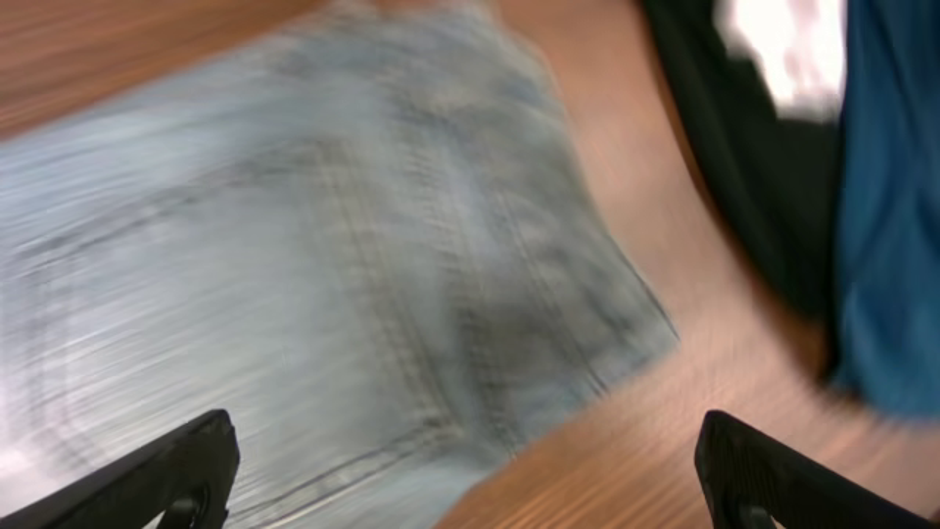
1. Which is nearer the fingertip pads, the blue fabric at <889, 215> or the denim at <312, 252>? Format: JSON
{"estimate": "denim"}
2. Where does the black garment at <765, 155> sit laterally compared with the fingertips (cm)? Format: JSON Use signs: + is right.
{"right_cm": 18.3}
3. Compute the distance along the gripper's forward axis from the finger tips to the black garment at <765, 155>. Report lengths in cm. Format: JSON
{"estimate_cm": 22.2}
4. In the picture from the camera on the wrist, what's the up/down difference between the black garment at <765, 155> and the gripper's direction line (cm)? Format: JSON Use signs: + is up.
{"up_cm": 0.5}
